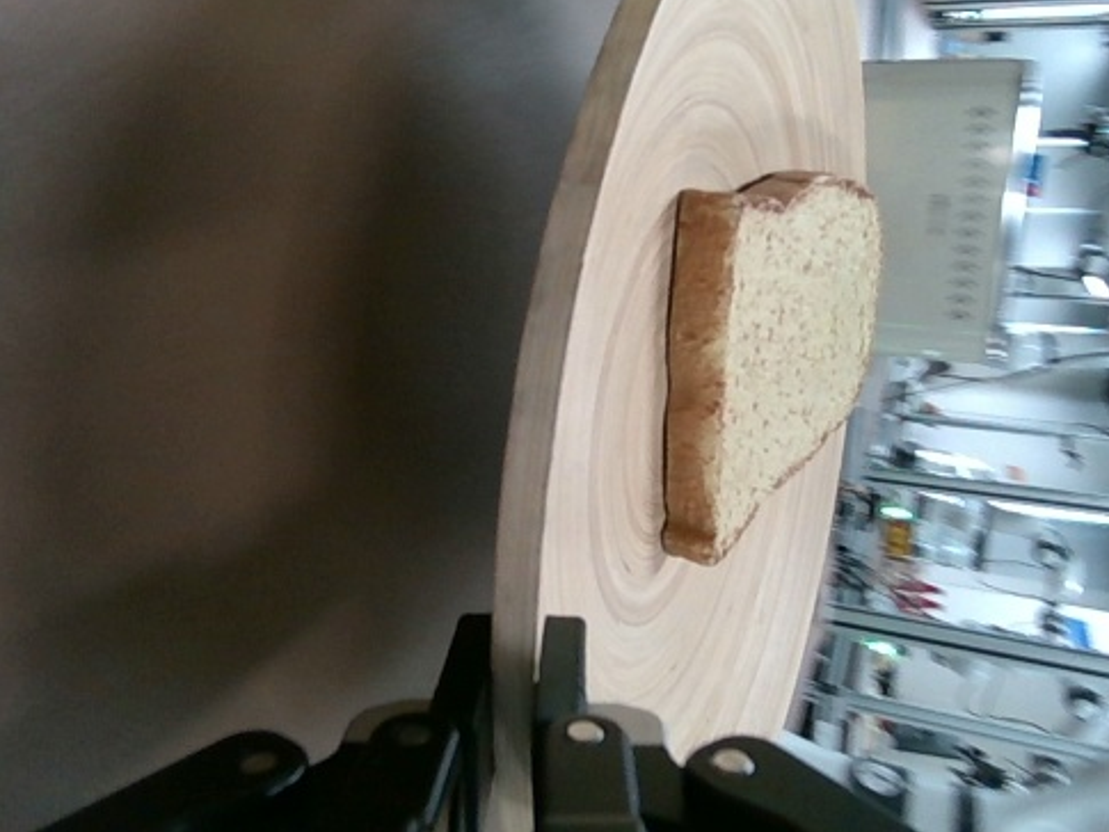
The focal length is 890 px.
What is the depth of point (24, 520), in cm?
13.2
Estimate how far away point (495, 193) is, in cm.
26.2
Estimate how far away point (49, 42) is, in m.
0.129
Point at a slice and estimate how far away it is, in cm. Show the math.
Location: (771, 360)
Edges: (752, 517), (784, 175)
Size in pixels = sqrt((784 - 752)**2 + (517 - 175)**2) = 343 px
Real size ~ 10.2 cm
Distance from the camera = focal length * real size / size in pixels = 890 * 10.2 / 343 = 26.5 cm
